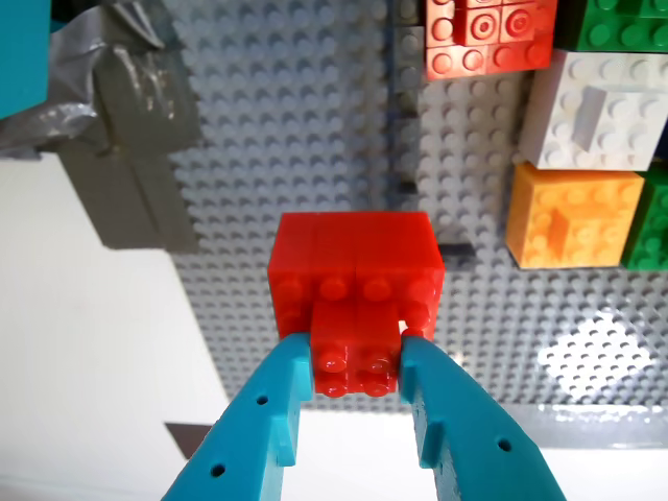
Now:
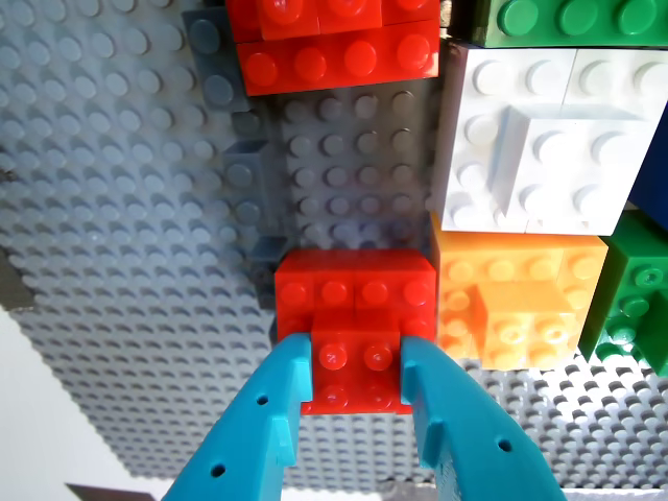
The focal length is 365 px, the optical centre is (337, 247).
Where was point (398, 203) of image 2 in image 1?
[492, 159]
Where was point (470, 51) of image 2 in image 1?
[568, 53]
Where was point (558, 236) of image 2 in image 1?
[611, 173]
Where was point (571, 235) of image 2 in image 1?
[619, 172]
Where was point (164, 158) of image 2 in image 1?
[327, 129]
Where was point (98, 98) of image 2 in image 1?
[291, 86]
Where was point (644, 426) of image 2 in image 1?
[661, 341]
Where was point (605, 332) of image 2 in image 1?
[640, 242]
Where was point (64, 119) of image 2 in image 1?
[263, 101]
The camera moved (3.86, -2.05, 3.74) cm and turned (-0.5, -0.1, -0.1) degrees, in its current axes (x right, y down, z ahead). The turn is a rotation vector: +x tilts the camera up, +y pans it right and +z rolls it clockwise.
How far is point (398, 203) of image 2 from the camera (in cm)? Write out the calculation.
In image 1: (492, 159)
Lens distortion: small
Without the rotation = (492, 159) rotated by (0.5, 0.1, 0.1) degrees = (493, 156)
Shift in x = 493 - 398 = 95 px
Pixels from centre = 493 - 337 = 156 px
Depth = (focal length * move right - pixels from centre * move ahead) / shift = (365 * 3.86 - 156 * 3.74) / 95 = (1408.9 - 583.44) / 95 = 825.46 / 95 = 8.7 cm
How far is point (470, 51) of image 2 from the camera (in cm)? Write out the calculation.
In image 1: (568, 53)
Lens distortion: small
Without the rotation = (568, 53) rotated by (0.5, 0.1, 0.1) degrees = (570, 49)
Shift in x = 570 - 470 = 100 px
Pixels from centre = 570 - 337 = 233 px
Depth = (focal length * move right - pixels from centre * move ahead) / shift = (365 * 3.86 - 233 * 3.74) / 100 = (1408.9 - 871.42) / 100 = 537.48 / 100 = 5.4 cm
